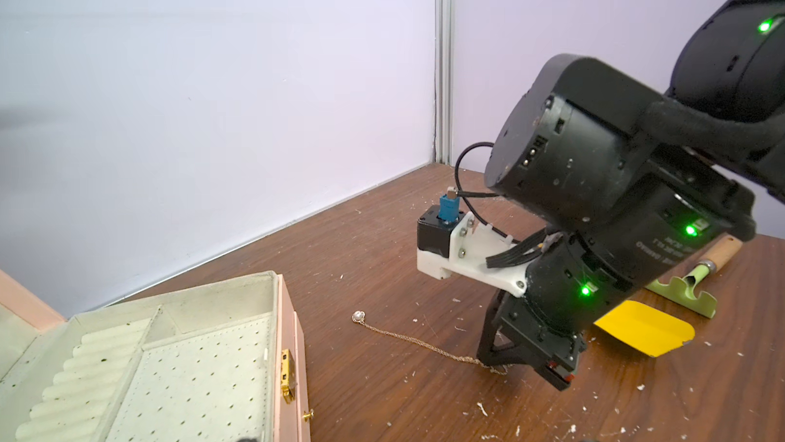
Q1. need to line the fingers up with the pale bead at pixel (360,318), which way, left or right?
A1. left

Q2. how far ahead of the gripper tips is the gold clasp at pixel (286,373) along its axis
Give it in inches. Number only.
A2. 4.1

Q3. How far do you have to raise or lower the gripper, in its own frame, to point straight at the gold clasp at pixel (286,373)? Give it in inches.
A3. 3.2 down

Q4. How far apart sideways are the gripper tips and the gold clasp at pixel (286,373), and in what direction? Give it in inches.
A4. 3.4 to the left

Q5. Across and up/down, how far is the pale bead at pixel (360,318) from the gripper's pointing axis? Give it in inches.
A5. 2.2 to the left, 5.3 down

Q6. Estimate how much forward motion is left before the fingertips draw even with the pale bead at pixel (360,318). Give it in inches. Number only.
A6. 9.0

